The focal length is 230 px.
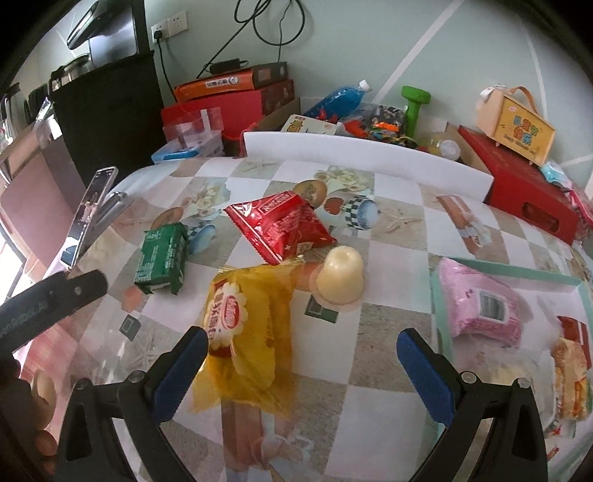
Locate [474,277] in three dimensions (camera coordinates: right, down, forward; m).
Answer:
(0.125, 0.011, 0.129)

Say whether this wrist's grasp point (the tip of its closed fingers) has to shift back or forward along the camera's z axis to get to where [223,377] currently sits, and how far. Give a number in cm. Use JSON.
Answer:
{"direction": "back", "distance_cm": 2.1}

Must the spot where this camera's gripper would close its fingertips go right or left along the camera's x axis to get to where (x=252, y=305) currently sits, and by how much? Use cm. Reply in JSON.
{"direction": "left", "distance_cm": 2.9}

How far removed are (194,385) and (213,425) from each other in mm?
33

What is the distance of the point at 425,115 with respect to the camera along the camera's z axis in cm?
43.6

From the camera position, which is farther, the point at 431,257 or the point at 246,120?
the point at 246,120

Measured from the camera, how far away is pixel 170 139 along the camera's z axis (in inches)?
14.73

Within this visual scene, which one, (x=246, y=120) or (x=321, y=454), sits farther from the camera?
(x=246, y=120)

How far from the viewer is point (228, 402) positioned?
128 mm

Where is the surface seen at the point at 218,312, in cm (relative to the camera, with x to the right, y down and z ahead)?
(-4.7, 2.9, 12.3)

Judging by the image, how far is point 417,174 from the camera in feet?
0.939

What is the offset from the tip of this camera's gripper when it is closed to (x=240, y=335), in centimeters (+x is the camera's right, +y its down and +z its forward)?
(-3.3, 0.3, -1.4)

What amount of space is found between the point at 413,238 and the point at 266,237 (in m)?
0.148

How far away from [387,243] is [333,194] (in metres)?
0.084

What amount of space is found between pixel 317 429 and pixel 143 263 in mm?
195

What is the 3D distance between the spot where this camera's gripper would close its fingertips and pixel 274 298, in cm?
2.7

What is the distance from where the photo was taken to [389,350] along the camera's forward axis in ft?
0.489

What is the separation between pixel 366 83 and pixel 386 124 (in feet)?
0.348

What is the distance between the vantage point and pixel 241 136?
0.339 metres

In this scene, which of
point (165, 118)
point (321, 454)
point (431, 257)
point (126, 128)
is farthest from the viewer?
point (165, 118)

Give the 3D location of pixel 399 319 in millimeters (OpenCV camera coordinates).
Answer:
(78, 46, 163)

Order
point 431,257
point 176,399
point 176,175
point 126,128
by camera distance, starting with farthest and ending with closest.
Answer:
point 126,128 > point 176,175 > point 431,257 > point 176,399

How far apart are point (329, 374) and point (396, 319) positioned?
0.222ft

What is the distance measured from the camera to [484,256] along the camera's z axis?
0.193m

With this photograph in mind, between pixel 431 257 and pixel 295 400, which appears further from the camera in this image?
pixel 431 257

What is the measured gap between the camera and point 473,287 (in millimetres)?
124

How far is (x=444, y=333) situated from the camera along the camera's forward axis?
130 mm
